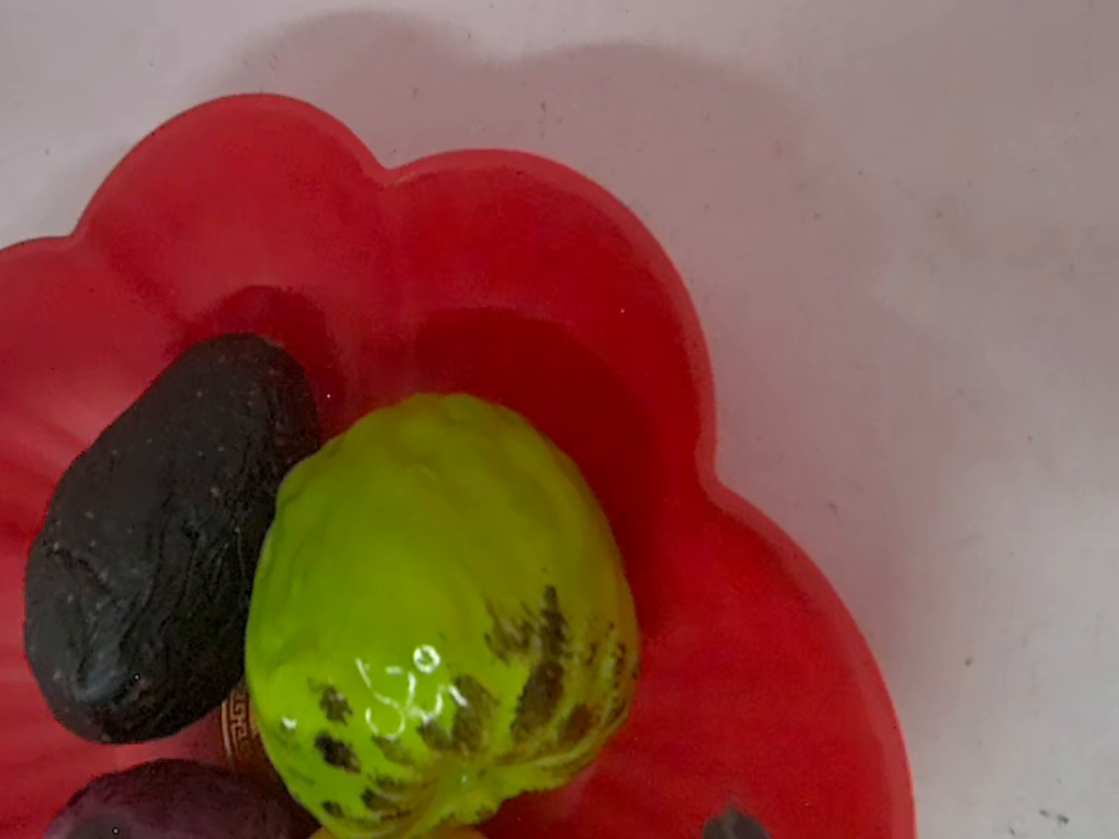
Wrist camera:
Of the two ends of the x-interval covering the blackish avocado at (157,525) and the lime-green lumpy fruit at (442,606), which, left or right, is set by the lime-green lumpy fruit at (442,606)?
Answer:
right
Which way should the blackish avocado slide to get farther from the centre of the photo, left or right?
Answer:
left
